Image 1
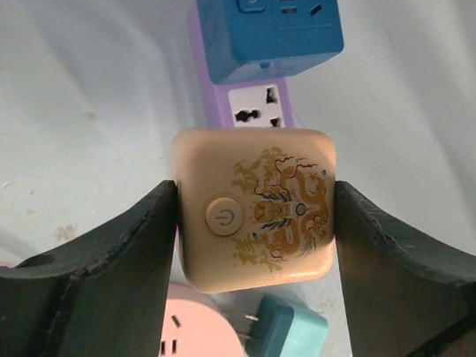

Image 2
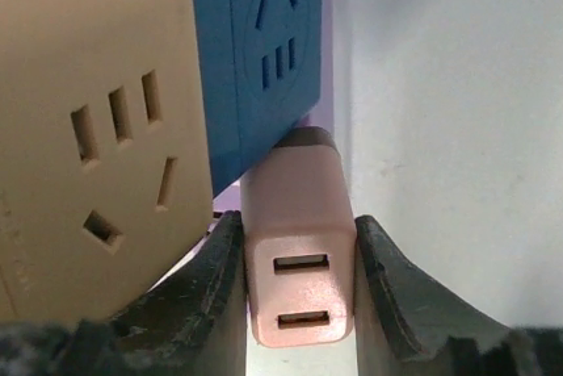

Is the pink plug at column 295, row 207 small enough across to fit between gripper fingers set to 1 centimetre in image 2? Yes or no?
no
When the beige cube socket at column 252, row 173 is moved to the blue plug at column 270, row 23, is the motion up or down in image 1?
up
